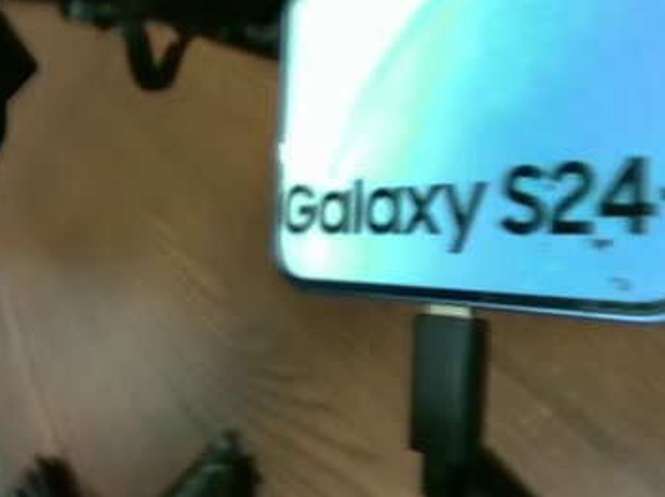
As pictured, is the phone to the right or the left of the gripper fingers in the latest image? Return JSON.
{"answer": "right"}

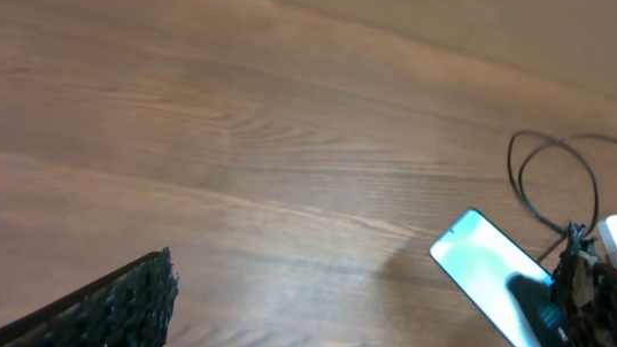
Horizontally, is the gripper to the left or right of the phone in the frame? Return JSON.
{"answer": "left"}

